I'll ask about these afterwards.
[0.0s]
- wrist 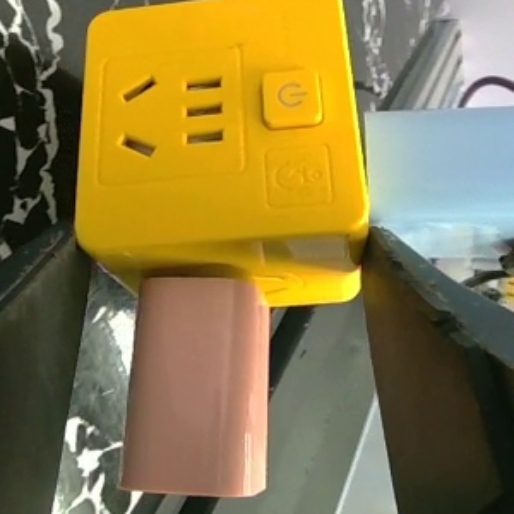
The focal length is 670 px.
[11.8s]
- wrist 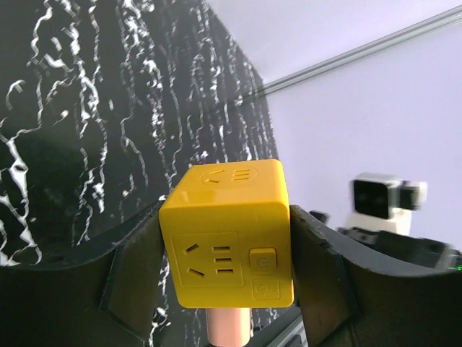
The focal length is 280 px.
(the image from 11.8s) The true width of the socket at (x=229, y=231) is 55mm.
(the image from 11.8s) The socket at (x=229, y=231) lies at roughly 121mm from the camera.
